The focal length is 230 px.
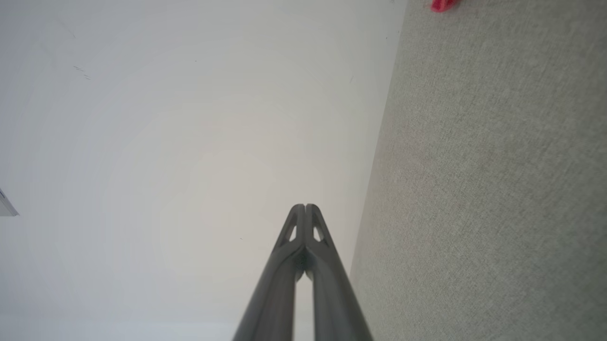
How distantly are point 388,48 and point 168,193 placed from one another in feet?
2.063

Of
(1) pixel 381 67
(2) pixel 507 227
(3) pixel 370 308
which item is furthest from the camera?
(1) pixel 381 67

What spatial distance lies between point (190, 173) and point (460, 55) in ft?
1.904

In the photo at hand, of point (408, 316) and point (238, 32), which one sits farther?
point (238, 32)

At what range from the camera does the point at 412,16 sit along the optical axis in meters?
0.266

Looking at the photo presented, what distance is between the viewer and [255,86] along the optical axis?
50.9 centimetres

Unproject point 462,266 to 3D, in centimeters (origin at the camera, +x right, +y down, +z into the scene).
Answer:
(12.1, 7.3, 17.2)

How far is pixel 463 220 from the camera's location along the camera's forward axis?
0.565 feet

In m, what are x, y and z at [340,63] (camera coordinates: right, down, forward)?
(0.083, -0.233, 0.507)

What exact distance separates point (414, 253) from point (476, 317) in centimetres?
8.3

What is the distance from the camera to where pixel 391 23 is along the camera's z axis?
19.14 inches

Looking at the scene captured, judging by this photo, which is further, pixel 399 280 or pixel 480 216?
pixel 399 280

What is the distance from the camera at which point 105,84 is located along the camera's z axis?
47.0 cm

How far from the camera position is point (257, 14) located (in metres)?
0.453

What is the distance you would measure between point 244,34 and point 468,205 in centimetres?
48.5

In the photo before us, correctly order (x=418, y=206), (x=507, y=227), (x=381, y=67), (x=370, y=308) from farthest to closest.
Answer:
(x=381, y=67) > (x=370, y=308) > (x=418, y=206) > (x=507, y=227)

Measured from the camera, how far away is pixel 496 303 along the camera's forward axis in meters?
0.143

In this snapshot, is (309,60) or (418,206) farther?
(309,60)

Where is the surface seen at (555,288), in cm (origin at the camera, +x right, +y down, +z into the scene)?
(12.7, 5.9, 10.9)

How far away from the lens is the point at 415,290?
0.236 metres

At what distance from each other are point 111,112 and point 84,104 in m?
0.053

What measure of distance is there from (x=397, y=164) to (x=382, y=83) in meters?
0.323

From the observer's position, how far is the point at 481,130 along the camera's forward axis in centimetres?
15.7
